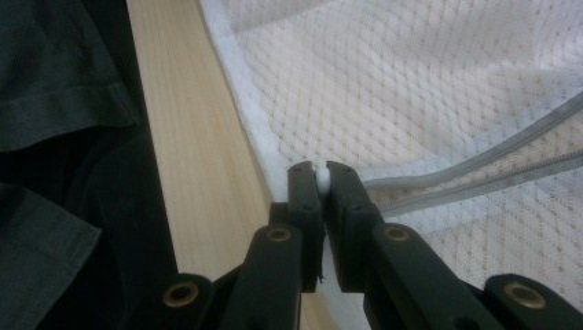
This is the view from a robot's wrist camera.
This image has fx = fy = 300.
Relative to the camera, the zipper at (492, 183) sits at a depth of 5.5 inches.
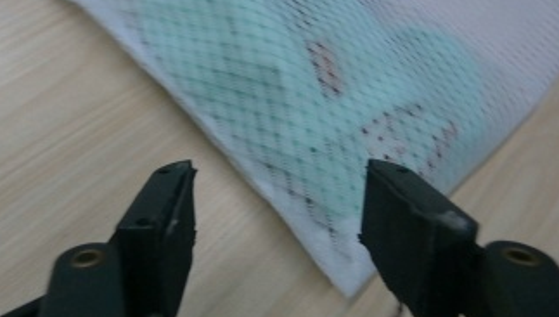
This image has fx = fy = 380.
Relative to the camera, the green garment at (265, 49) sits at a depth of 7.3 inches.
